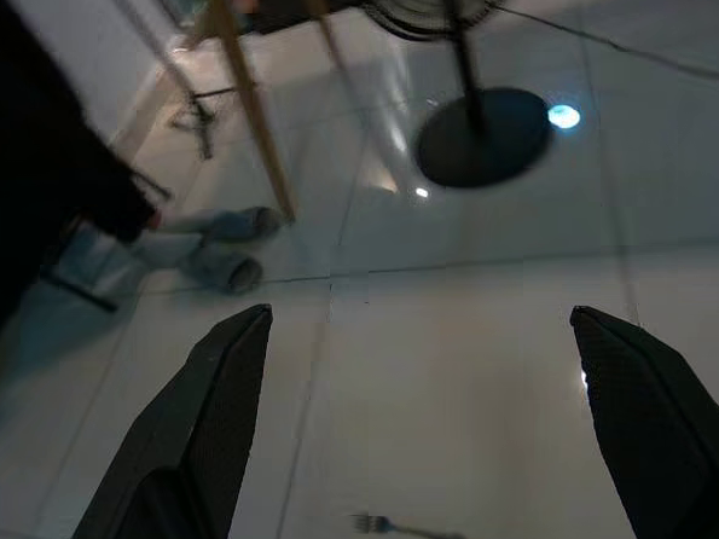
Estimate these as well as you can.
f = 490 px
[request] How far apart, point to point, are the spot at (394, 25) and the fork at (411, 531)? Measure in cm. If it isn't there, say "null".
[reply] 81.5 cm
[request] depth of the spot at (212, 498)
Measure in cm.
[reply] 7.5 cm
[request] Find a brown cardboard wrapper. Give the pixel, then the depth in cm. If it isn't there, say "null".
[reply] null
